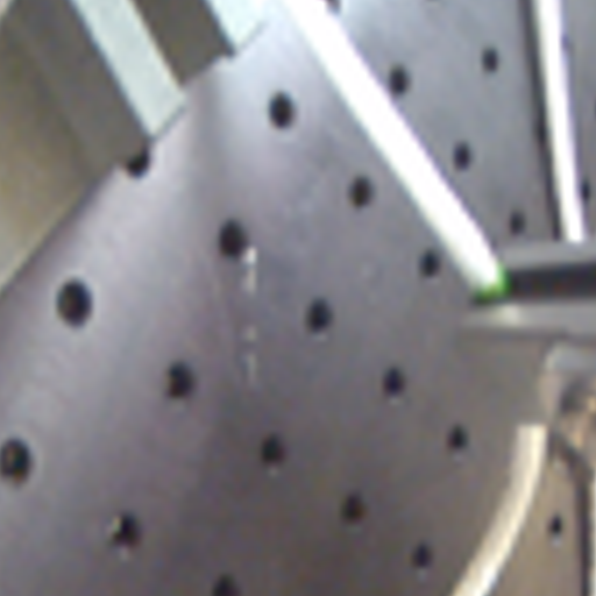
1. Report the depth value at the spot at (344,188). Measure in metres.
0.169 m
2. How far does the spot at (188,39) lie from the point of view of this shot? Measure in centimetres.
12.9 cm
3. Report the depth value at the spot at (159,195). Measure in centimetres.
14.5 cm
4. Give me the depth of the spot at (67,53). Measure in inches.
4.7 in
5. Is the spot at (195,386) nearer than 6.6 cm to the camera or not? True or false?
False
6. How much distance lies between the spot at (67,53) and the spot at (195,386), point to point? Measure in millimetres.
57 mm
